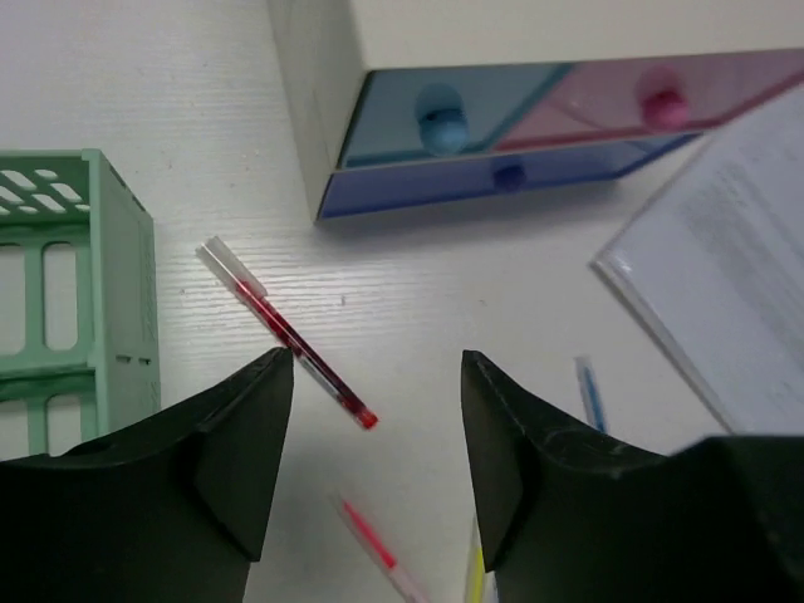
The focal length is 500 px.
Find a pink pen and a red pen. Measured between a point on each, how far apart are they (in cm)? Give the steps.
Pink pen: at (361, 528), depth ≈ 27.7 cm
Red pen: at (219, 258), depth ≈ 27.7 cm
Offset across the image ≈ 17.2 cm
Depth offset = 27.7 − 27.7 = 0.0 cm
Total distance = √(offset across the image² + depth offset²) = √(17.2² + 0.0²) = 17.2 cm
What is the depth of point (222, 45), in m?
0.298
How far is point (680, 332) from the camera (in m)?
0.349
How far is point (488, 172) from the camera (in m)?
0.277
